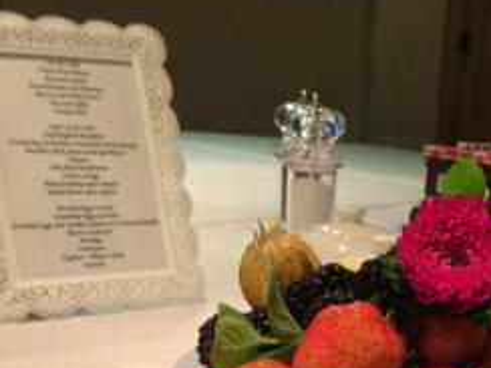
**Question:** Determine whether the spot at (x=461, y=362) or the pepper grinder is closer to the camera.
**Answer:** the spot at (x=461, y=362)

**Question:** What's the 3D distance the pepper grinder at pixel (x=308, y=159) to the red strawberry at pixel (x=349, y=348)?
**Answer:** roughly 489 millimeters

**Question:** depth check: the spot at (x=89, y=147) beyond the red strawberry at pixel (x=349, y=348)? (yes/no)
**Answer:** yes

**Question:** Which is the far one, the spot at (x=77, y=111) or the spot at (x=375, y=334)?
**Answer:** the spot at (x=77, y=111)

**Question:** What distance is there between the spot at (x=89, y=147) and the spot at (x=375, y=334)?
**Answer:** roughly 303 millimeters

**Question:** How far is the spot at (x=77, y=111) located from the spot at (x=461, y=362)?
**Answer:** roughly 316 millimeters

